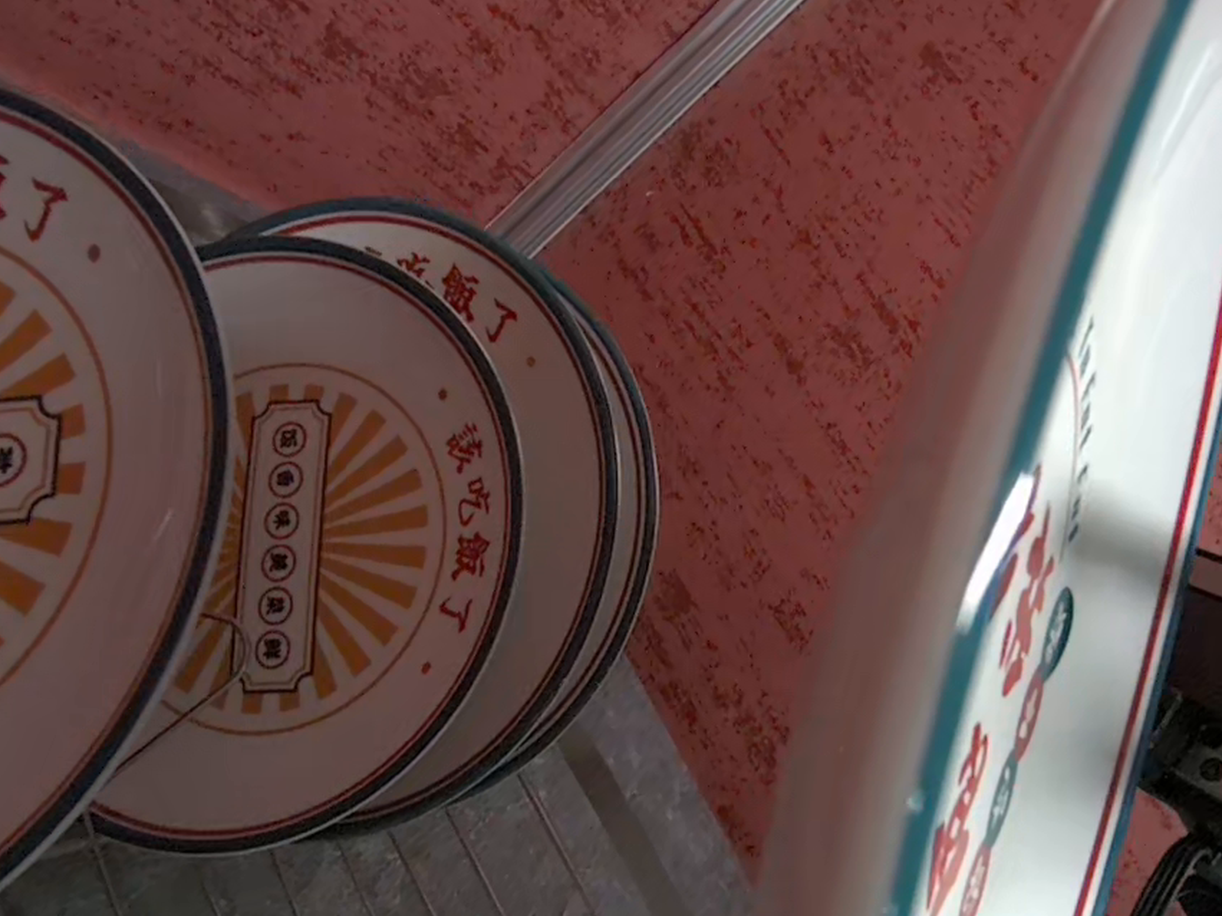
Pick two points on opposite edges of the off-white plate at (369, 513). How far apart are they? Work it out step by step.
Real span ~ 16.7 cm
Edges: (277, 842), (391, 266)
Span in the image = sqrt((391 - 277)**2 + (842 - 266)**2) = 587 px
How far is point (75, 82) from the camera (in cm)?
56.2
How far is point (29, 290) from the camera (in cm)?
21.2
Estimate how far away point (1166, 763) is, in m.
0.236
